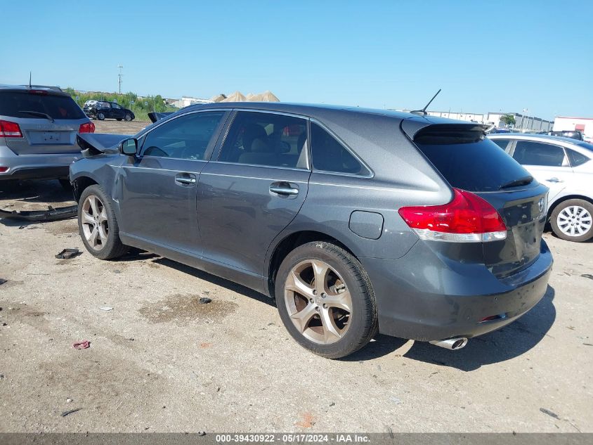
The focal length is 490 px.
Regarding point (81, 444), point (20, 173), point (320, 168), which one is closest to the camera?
point (81, 444)

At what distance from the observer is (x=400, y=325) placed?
3.16 metres

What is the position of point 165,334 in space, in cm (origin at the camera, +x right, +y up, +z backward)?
(-101, -87, -382)

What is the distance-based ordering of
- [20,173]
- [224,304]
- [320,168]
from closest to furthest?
[320,168] → [224,304] → [20,173]

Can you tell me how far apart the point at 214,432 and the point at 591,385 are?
258 cm

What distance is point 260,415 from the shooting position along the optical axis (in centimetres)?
289

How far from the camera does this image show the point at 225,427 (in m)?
2.77

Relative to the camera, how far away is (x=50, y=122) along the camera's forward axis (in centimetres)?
757

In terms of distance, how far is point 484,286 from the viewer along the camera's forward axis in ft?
9.90

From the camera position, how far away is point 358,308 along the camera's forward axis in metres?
3.26

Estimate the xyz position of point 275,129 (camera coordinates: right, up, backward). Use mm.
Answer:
(-167, 746, -3978)

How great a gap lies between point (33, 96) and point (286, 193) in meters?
5.84

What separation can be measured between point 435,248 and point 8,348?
3010mm

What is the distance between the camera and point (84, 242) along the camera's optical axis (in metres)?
5.64

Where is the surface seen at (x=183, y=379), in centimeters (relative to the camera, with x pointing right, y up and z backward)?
(-74, -102, -321)

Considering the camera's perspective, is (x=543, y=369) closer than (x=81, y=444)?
No

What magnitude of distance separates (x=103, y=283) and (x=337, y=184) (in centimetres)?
273

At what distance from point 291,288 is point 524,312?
163 centimetres

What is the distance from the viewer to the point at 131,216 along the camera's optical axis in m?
4.95

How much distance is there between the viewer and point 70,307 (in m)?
4.24

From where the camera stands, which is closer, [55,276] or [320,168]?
[320,168]

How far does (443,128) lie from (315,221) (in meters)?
1.10

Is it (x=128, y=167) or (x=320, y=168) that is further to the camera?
(x=128, y=167)
